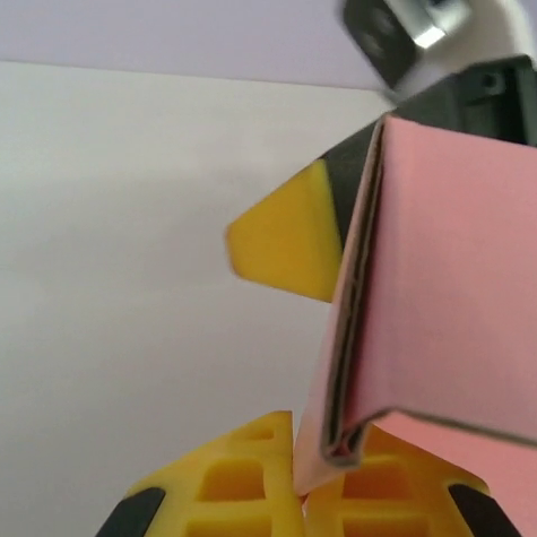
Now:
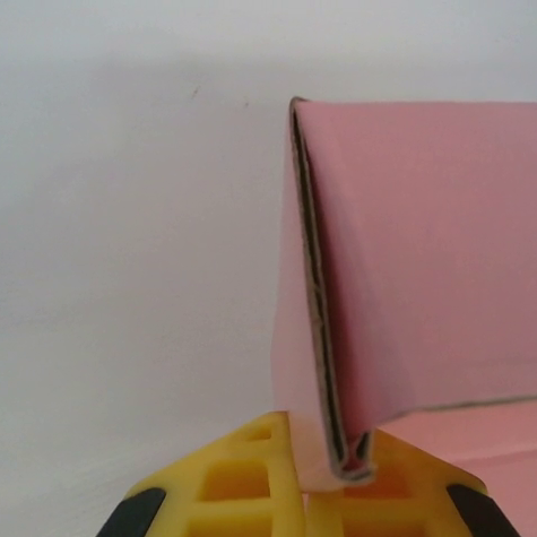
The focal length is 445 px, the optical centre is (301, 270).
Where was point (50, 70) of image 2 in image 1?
out of view
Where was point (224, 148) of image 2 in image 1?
[34, 296]
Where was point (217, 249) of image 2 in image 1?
[17, 412]
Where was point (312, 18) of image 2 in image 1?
[141, 163]
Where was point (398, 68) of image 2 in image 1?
[233, 197]
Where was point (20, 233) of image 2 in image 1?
out of view
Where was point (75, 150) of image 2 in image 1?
out of view
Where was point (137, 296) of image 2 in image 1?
out of view
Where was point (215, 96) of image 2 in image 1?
[26, 245]
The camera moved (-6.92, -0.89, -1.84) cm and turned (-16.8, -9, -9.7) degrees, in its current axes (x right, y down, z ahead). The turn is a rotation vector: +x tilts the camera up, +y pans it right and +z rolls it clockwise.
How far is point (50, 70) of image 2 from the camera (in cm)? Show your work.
Match in image 1: out of view, so can't triangulate
Depth ≈ 30.5 cm
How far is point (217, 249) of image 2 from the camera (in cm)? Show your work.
Match in image 1: (17, 412)
Lens distortion: small
With the camera's turn undone = (17, 412) rotated by (16.8, 9, 9.7) degrees = (107, 233)
Disparity in x = 107 - 217 = -110 px
Pixels from centre = 107 - 301 = -194 px
Depth = (focal length * move right - pixels from centre * move ahead) / disparity = (445 * (-6.92) - (-194) * (-1.84)) / (-110) = (-3079.4 - 356.96) / (-110) = -3436.36 / (-110) = 31.2 cm
